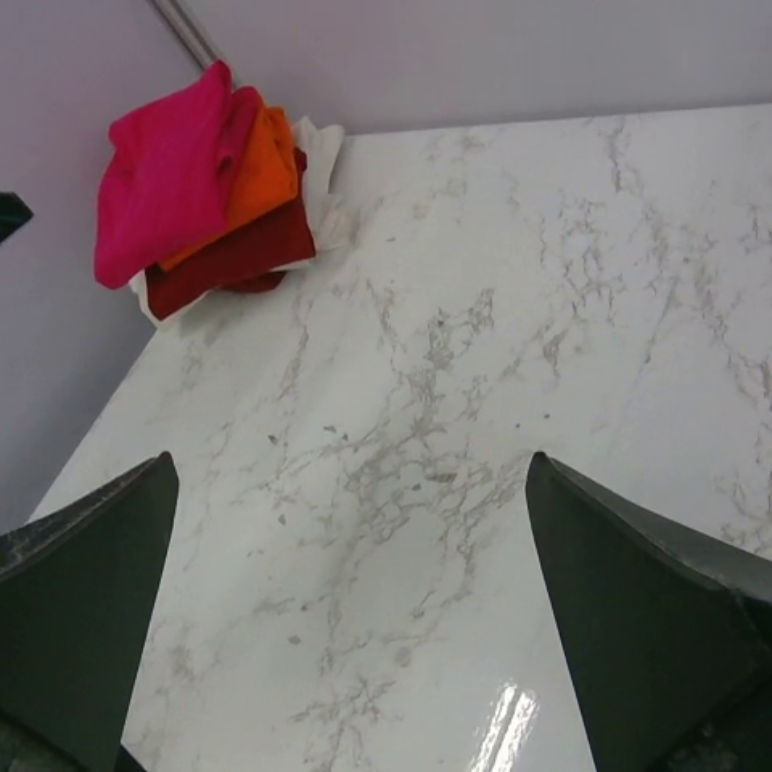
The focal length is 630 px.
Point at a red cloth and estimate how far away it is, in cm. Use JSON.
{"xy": [275, 240], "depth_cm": 65.9}
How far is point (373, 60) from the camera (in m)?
0.705
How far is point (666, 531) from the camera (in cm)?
9.8
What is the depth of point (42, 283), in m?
0.746
